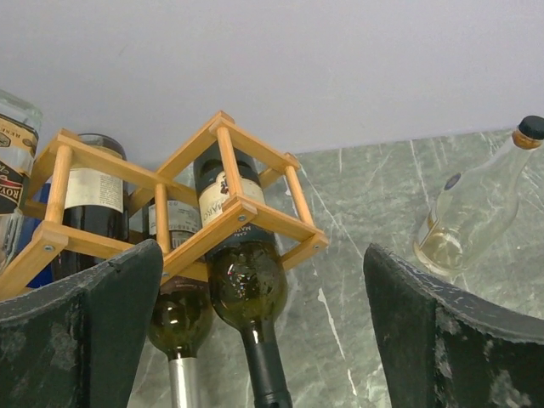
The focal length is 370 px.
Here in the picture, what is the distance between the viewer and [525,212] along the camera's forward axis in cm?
62.3

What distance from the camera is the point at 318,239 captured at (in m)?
0.37

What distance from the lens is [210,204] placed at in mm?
379

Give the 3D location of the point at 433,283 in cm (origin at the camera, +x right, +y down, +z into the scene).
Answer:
(4.4, 2.2, 9.9)

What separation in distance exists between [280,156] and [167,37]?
0.23 metres

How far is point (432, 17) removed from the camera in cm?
54.6

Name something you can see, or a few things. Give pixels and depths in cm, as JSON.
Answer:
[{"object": "silver capsule", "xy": [184, 382], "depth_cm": 35.3}, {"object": "black capsule", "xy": [264, 365], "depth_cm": 29.9}]

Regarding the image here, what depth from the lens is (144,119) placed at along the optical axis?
0.58 m

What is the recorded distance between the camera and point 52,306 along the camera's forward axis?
82mm

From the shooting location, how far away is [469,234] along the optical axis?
455 mm

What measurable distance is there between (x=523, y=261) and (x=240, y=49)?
53.7cm

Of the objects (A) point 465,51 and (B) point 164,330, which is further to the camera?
(A) point 465,51

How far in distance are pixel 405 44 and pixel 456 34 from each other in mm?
87

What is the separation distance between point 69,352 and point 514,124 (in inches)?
35.93

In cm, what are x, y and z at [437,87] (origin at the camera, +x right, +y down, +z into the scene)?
(29.8, -20.8, 65.3)

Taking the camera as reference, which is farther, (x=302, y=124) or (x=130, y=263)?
(x=302, y=124)

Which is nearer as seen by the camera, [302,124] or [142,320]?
[142,320]

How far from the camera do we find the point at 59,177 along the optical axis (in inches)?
12.76
